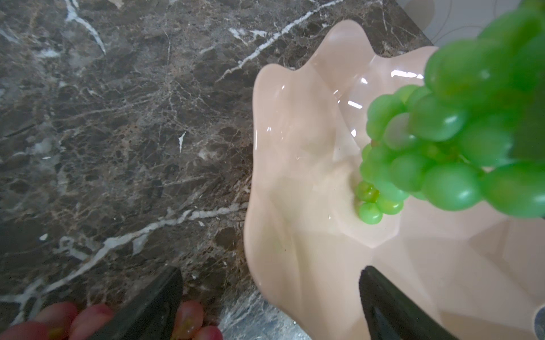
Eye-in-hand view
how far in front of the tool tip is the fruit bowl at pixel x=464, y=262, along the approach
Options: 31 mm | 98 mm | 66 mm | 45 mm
45 mm
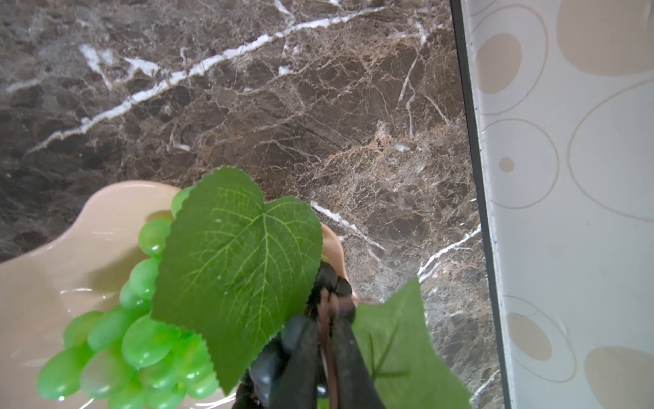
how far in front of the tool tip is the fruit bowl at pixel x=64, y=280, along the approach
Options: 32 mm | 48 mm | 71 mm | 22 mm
32 mm
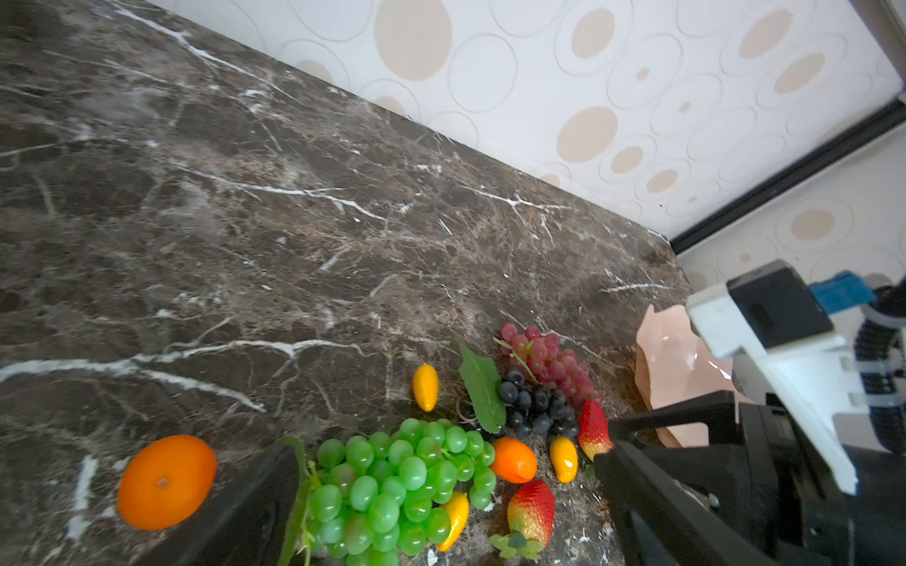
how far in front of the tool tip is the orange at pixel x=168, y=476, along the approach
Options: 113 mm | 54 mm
54 mm
